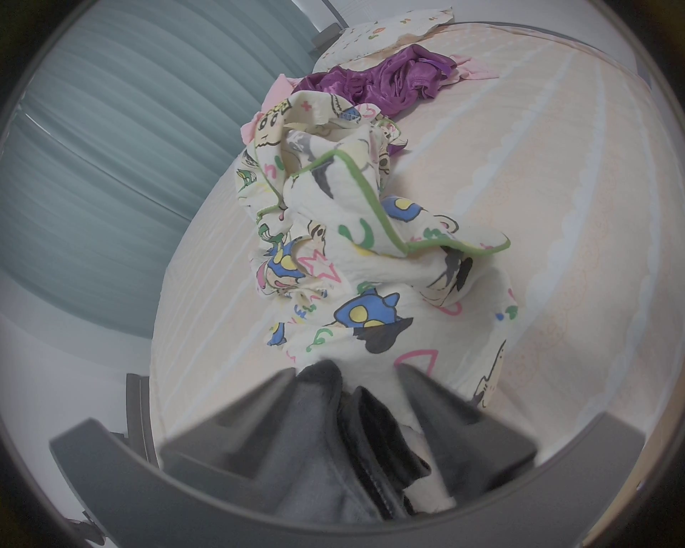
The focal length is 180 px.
1. Determine whether pixel (x=187, y=198) is located at a distance greater than 300 cm from the camera. True or false?
false
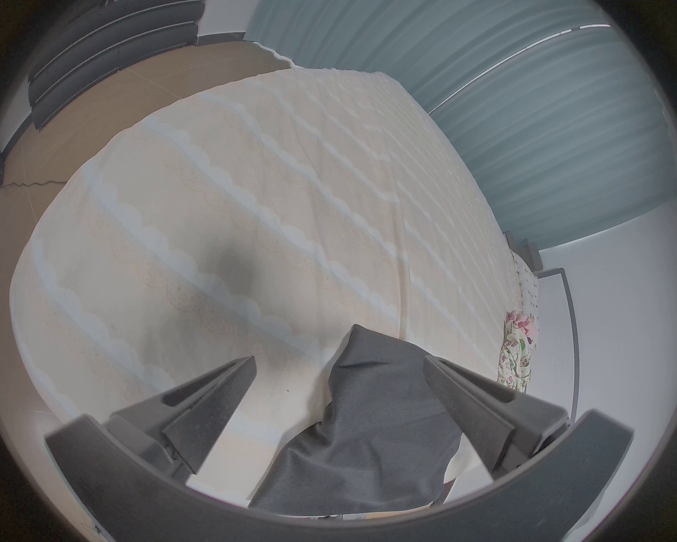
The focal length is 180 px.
2. Determine whether pixel (x=234, y=178) is located at a distance greater than 10 cm from the camera. True or false?
true
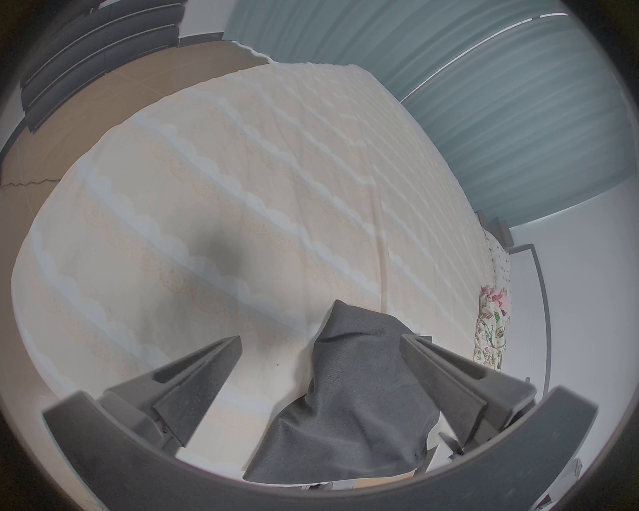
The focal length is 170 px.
3. Determine whether pixel (x=389, y=197) is located at a distance greater than 20 cm from the camera. True or false?
true
